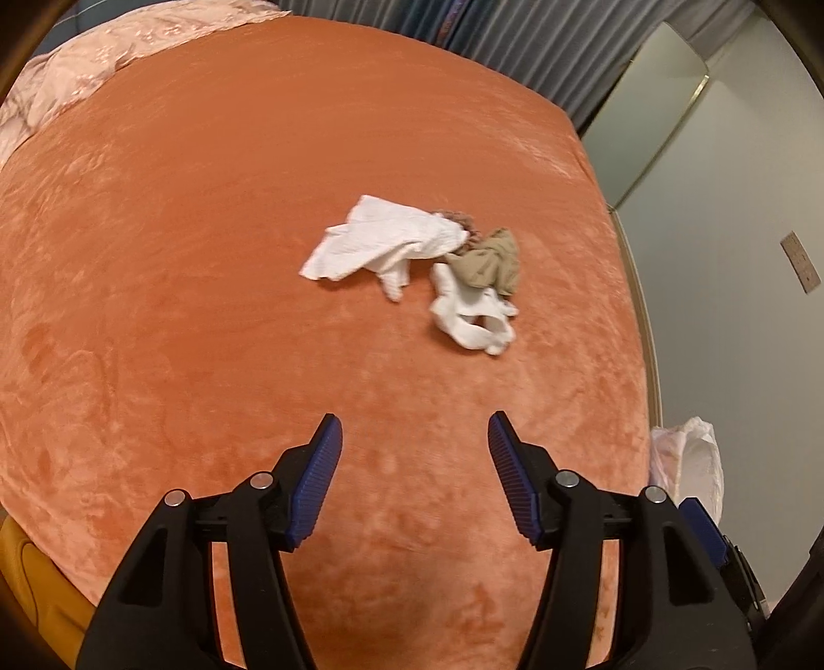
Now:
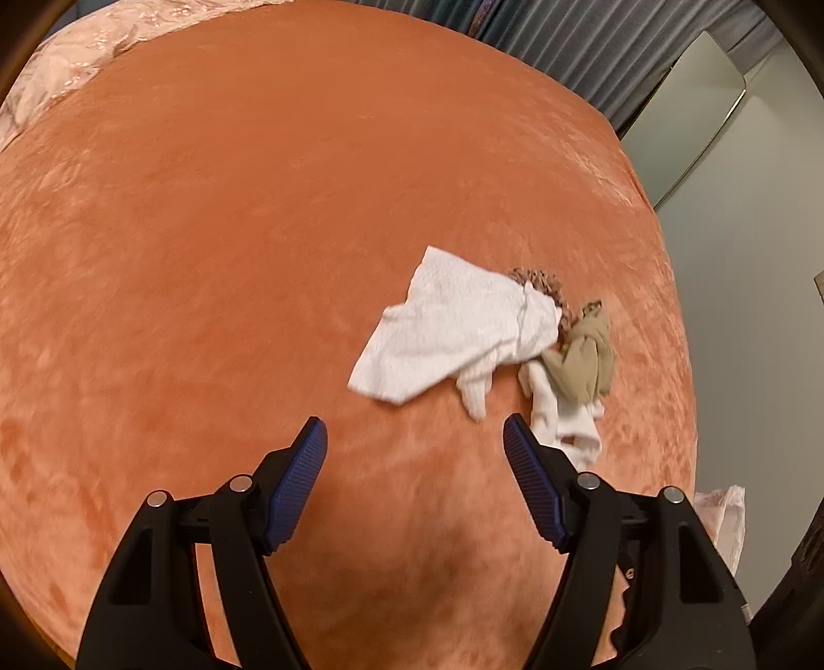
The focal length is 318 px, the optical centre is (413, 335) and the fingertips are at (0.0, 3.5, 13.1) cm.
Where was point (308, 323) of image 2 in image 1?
[276, 241]
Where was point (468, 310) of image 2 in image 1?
[384, 224]
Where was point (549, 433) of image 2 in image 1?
[449, 303]
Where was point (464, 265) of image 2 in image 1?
[388, 203]
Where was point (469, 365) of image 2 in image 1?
[383, 257]
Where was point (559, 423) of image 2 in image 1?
[461, 303]
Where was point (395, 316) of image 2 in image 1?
[334, 231]
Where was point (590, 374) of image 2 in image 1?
[483, 265]
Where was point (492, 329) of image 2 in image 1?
[401, 235]
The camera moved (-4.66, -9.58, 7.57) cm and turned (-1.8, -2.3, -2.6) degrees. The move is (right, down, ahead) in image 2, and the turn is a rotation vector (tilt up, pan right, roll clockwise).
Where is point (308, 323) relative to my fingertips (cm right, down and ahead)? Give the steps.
Match in image 1: (276, 241)
Lens distortion: too large to triangulate
Depth ≈ 19.7 cm
Right of the camera ≈ -6.7 cm
Down from the camera ≈ -0.7 cm
Offset = (right, down, depth) − fingertips = (-6.7, -0.7, 19.7) − (0.0, 3.5, 13.1) = (-6.7, -4.2, 6.6) cm
Between the fingers? no
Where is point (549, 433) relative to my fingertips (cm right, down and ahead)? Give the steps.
Match in image 1: (449, 303)
Lens distortion: too large to triangulate
Depth ≈ 18.9 cm
Right of the camera ≈ 9.0 cm
Down from the camera ≈ 6.5 cm
Offset = (right, down, depth) − fingertips = (9.0, 6.5, 18.9) − (0.0, 3.5, 13.1) = (9.0, 3.0, 5.8) cm
Between the fingers? no
